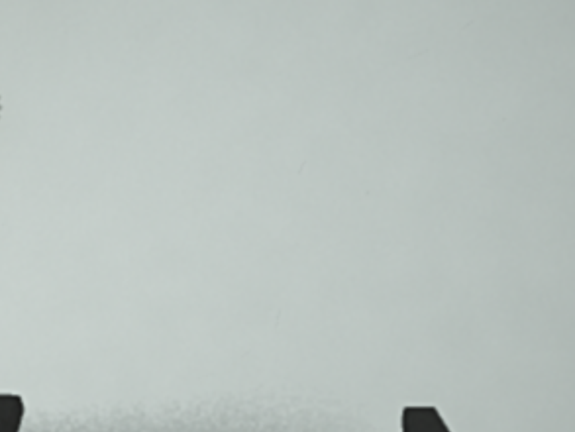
Q: Guess how far the spot at pixel (x=179, y=126) is from the lens. Answer in cm. Number only.
A: 37.7
Q: At what distance from the camera does the spot at pixel (x=572, y=324) appear (cm)? Number only.
A: 33.9
Q: I'd like the distance from the camera to the spot at pixel (x=538, y=199). Answer in cm. Number only.
A: 33.7
Q: How far does the camera sit from the spot at pixel (x=440, y=222) (cm)? Number only.
A: 35.0
Q: How far away does the spot at pixel (x=326, y=374) sit from the point where this was shot (cm)? Number only.
A: 37.3
Q: what is distance between the spot at pixel (x=572, y=324) and the spot at pixel (x=538, y=199)
Answer in cm. Number only.
A: 7.4
Q: If you measured straight from the spot at pixel (x=179, y=126) to the spot at pixel (x=326, y=374) with a ruler, what would you get (cm)? Number only.
A: 16.9
